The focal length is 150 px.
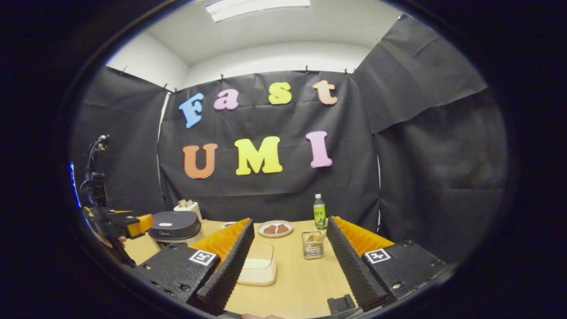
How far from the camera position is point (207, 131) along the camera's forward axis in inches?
42.18

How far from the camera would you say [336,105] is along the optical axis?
1.08 m

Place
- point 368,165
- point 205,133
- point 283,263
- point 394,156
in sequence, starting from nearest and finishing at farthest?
point 283,263
point 394,156
point 368,165
point 205,133

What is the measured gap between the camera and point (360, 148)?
1.00m

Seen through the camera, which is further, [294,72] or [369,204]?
[294,72]

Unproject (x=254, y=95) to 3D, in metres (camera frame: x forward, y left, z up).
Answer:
(1.097, 0.245, 0.604)

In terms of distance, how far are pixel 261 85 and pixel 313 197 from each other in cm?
111.6

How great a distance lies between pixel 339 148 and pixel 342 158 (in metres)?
0.09

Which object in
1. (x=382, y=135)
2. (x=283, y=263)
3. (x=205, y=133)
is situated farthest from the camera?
(x=205, y=133)

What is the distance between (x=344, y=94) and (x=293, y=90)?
17.19 inches

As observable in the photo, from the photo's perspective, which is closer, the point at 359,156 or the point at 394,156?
the point at 394,156

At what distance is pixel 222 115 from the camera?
1.08 metres

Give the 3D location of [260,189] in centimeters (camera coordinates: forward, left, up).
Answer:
(103.6, 16.6, -25.1)

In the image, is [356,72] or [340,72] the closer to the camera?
[356,72]

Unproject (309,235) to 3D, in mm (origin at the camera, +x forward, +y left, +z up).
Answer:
(460, -93, -314)

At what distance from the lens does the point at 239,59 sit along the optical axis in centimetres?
153.5

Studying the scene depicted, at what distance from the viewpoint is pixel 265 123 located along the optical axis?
1100 mm

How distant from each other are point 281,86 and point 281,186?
92.6 centimetres

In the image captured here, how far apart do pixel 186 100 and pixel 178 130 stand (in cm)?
34.2

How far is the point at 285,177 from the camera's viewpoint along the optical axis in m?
1.05

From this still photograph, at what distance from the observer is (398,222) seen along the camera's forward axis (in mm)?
672

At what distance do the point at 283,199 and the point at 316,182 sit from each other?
27.8 cm

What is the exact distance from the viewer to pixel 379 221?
0.89 meters
